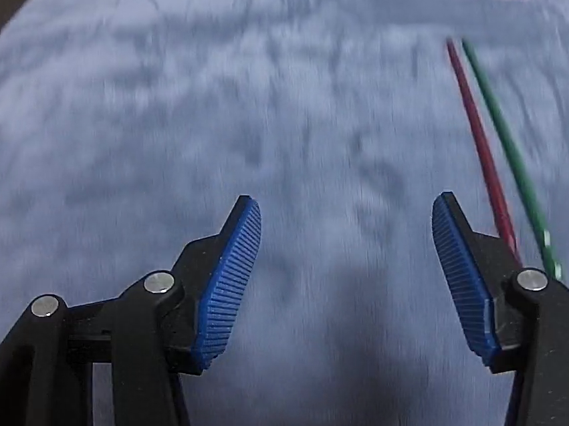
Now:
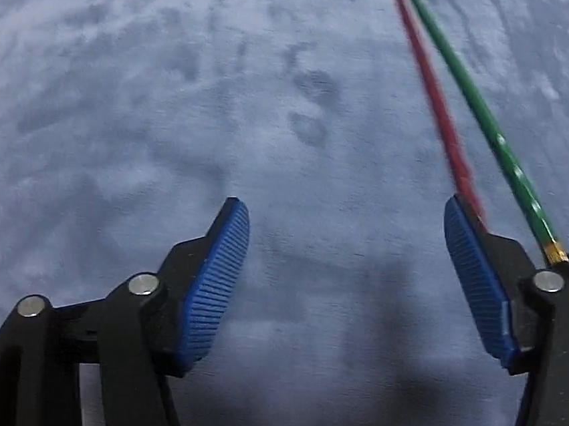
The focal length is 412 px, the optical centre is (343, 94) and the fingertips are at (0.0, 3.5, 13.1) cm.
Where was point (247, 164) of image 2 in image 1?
[315, 260]
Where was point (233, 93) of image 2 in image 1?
[299, 181]
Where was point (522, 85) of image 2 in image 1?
out of view
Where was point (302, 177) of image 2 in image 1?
[368, 271]
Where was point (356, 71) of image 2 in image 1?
[419, 158]
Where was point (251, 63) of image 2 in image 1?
[316, 148]
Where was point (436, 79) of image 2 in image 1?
[494, 169]
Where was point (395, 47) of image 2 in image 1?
[456, 132]
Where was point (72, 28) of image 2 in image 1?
[121, 89]
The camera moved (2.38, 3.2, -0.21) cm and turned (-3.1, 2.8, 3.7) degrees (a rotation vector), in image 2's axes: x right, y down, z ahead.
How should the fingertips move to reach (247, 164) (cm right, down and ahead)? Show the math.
Same point in image 1: (315, 260)
Lens distortion: too large to triangulate
Estimated depth ≈ 16.6 cm
Right of the camera ≈ -4.0 cm
Down from the camera ≈ 2.9 cm
From the fingertips = (right, down, depth) - fingertips = (-4.0, 2.9, 16.6) - (0.0, 3.5, 13.1) = (-4.0, -0.6, 3.5) cm
If I closed now, would that point be between the fingertips? no
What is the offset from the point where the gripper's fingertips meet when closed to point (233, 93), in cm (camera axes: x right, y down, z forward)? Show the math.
Same point in image 1: (299, 181)
Lens distortion: small
With the camera's turn undone = (299, 181) rotated by (3.1, -2.8, -3.7) degrees = (284, 162)
Disparity in y = 162 - 93 = 69 px
Pixels from centre = 162 - 94 = 68 px
Depth = (focal length · move down - pixels from centre · move ahead) / disparity = (412 · 3.2 - 68 · (-0.21)) / 69 = (1318.4 - (-14.28)) / 69 = 1332.68 / 69 = 19.3 cm
Right of the camera ≈ -5.3 cm
Down from the camera ≈ -0.1 cm
From the fingertips = (right, down, depth) - fingertips = (-5.3, -0.1, 19.3) - (0.0, 3.5, 13.1) = (-5.3, -3.6, 6.2) cm
If I closed now, would that point be between the fingertips? no
